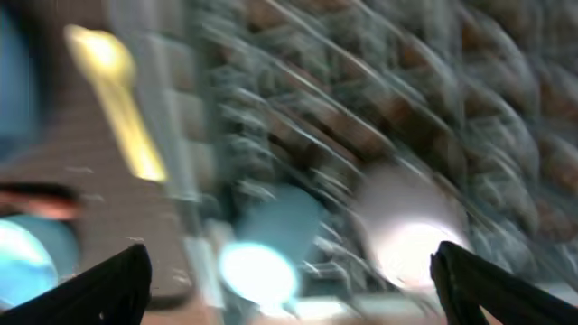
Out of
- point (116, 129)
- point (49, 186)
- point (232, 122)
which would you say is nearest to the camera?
point (232, 122)

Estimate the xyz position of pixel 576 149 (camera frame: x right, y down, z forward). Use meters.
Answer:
(0.234, -0.009, 0.234)

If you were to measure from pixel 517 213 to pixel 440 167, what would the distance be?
0.258 feet

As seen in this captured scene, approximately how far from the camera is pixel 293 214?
0.244 meters

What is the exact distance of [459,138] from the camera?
252 millimetres

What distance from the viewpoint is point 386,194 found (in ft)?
0.771

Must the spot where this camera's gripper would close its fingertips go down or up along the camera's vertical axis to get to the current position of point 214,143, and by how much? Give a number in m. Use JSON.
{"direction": "up", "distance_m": 0.050}

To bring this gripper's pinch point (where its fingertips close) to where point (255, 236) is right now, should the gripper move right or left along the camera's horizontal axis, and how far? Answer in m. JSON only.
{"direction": "left", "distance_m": 0.023}

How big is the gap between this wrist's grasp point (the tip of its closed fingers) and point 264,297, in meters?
0.146

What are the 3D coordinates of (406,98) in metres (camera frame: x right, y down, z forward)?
(0.104, -0.054, 0.251)

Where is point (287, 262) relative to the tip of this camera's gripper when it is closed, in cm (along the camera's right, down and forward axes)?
(0.1, 3.8, 11.5)

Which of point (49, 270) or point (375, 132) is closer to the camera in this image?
point (375, 132)

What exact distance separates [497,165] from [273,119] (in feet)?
0.659

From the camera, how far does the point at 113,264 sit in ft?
0.253

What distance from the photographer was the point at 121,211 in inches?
13.73

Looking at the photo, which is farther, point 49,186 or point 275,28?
point 49,186

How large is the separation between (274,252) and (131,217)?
0.224 meters

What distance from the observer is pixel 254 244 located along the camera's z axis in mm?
212

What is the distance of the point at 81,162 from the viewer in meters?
0.340

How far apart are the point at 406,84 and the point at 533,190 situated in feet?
0.467

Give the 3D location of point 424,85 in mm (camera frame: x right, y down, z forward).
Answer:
(117, -64, 246)

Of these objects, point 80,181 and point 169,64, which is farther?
point 80,181

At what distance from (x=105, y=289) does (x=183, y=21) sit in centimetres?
21.8

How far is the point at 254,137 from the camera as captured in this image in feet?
0.942

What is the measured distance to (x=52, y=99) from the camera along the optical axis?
32.5 centimetres

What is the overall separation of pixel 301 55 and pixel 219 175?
128 mm

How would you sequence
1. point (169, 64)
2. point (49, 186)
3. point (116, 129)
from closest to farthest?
1. point (169, 64)
2. point (116, 129)
3. point (49, 186)
